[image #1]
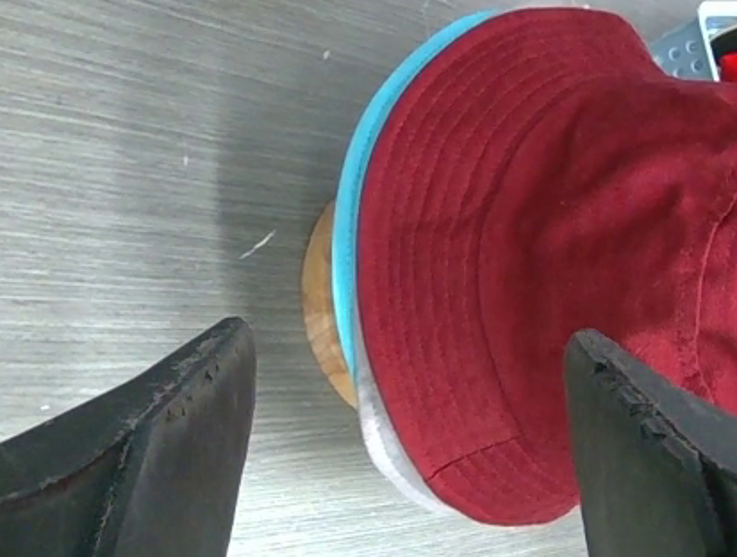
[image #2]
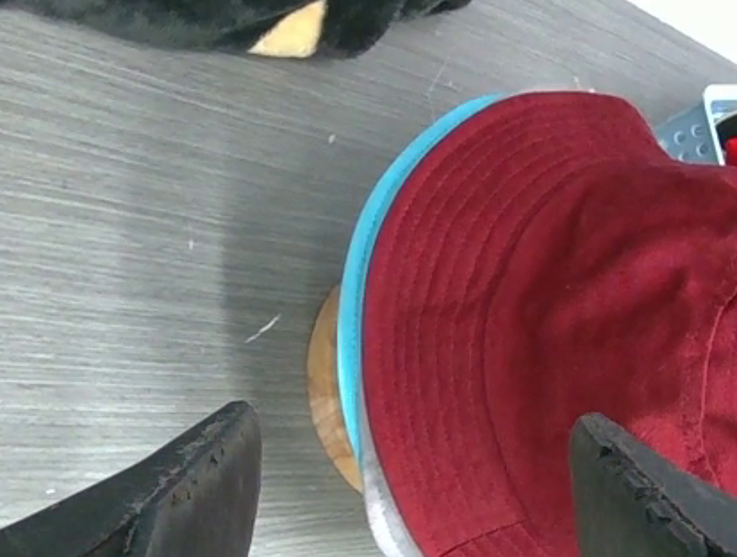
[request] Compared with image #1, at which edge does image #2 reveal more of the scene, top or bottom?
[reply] Top.
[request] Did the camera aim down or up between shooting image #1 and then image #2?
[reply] Up.
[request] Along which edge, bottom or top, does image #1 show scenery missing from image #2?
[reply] Bottom.
